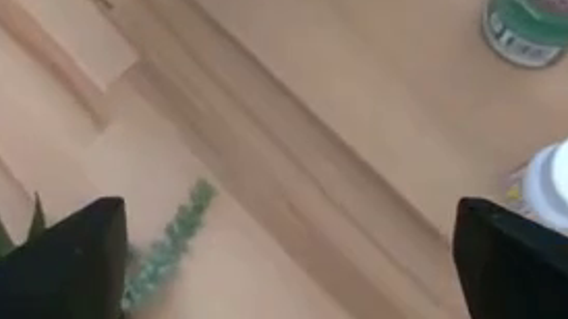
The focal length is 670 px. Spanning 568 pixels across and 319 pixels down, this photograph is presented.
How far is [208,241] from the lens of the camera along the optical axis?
487 millimetres

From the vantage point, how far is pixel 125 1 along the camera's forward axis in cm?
53.9

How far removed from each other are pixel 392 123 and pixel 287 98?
9.2 centimetres

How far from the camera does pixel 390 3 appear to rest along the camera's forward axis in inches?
18.82

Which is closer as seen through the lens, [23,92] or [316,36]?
[316,36]

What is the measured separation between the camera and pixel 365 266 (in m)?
0.480

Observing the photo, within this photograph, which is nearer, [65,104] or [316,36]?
[316,36]

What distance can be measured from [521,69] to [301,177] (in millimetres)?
168

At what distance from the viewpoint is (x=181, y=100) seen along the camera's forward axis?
51.5cm

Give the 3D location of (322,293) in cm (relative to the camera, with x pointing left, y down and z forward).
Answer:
(-2.5, 9.1, 47.7)

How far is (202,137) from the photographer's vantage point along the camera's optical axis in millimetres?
507

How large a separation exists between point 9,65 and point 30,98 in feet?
0.118

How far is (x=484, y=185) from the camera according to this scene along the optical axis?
445mm

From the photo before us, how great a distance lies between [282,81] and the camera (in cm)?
46.8

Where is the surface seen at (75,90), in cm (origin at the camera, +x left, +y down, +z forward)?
(16.5, -5.5, 52.0)

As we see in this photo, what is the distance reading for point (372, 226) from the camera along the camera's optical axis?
19.12 inches

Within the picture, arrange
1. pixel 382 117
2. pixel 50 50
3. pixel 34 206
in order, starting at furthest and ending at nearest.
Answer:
pixel 50 50
pixel 34 206
pixel 382 117

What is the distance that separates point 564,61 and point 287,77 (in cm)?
18.8

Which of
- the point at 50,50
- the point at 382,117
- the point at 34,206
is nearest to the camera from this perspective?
the point at 382,117

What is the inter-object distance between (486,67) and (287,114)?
0.145 meters

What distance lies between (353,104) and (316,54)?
0.045 metres

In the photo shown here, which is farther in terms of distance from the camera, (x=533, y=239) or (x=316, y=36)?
(x=316, y=36)

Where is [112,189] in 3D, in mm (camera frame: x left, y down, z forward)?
(128, 22, 499)
